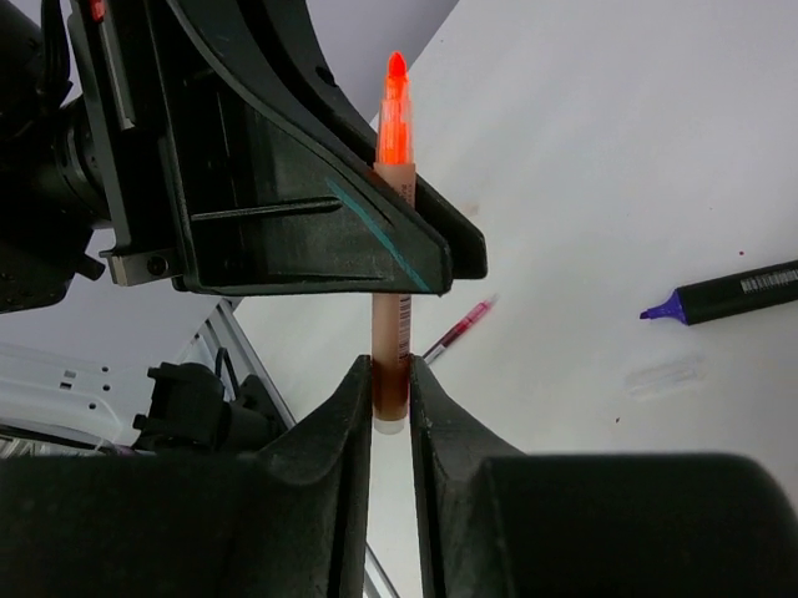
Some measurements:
### With only the camera's flash lighting them and equally reflective surfaces, which should I tell someone will look brighter, the pink-lilac pen at 480,310 or the orange pen at 394,165?
The orange pen.

### If a gradient fades the image to black at its top edge, which of the pink-lilac pen at 480,310 or the orange pen at 394,165 would be dimmed more?
The orange pen.

